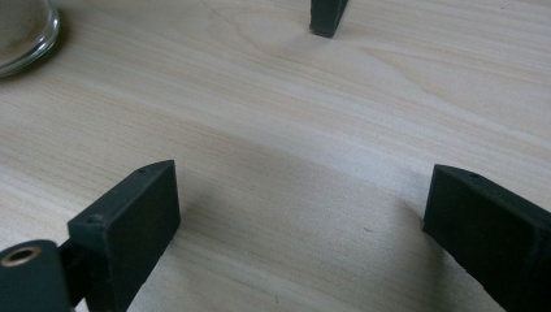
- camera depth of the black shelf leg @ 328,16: 17.1 centimetres
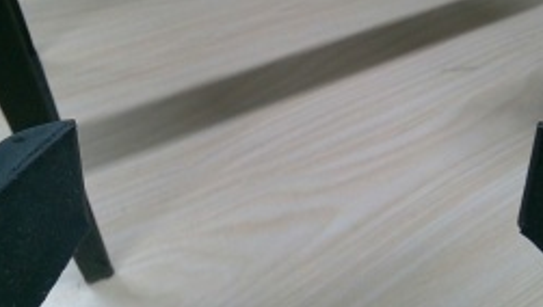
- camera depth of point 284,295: 21.2 centimetres
